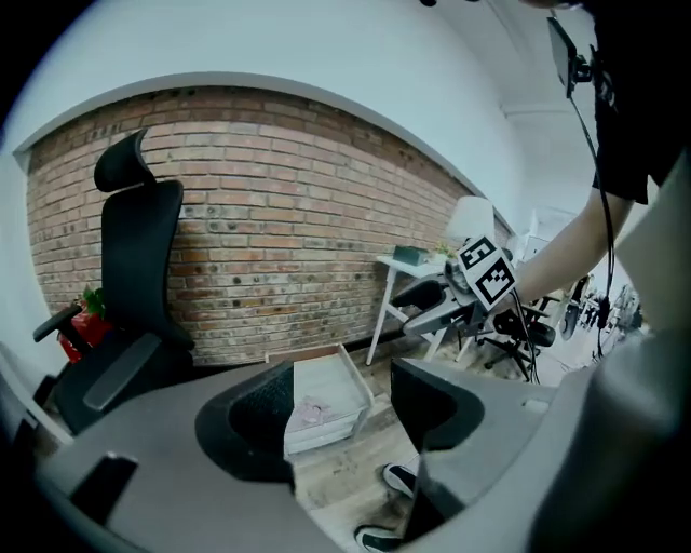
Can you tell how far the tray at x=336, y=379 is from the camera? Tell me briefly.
It's 59.4cm away.
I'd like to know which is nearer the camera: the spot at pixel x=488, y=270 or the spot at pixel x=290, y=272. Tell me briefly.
Pretty sure it's the spot at pixel x=488, y=270.
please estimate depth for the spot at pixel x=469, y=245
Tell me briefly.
23.0cm.
